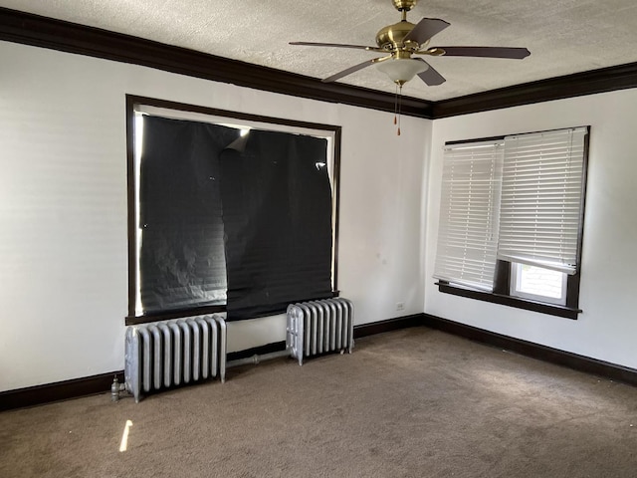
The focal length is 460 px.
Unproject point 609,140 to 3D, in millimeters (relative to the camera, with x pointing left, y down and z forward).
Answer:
(-2561, -863, 4027)

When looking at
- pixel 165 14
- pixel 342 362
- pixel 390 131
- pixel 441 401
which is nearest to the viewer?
pixel 165 14

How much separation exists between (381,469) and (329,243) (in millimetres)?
2509

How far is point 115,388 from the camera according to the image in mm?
3389

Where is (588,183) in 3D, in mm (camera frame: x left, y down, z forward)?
(-2449, -501, 4148)

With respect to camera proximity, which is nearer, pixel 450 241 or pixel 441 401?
pixel 441 401

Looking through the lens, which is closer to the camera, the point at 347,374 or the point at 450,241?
the point at 347,374

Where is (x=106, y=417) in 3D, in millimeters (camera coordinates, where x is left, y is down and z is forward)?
(1458, 1231, 3154)

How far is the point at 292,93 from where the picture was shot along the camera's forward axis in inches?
173

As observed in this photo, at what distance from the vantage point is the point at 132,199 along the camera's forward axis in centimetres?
358

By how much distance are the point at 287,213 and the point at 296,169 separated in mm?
441

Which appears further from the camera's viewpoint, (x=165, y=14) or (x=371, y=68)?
(x=371, y=68)

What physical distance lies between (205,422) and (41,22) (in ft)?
9.58

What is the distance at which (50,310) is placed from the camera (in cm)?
329

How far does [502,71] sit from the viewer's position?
13.3ft

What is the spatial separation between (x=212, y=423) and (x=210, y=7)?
269 centimetres

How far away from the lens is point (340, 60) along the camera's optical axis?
12.6 ft

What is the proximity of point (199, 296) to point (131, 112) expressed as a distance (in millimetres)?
1593

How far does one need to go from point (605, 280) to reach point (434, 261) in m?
1.91

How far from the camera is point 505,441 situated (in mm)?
2965

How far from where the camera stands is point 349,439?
2949mm

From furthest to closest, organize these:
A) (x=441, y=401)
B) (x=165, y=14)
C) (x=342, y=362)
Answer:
(x=342, y=362) > (x=441, y=401) > (x=165, y=14)

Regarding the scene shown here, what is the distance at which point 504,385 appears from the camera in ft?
12.7
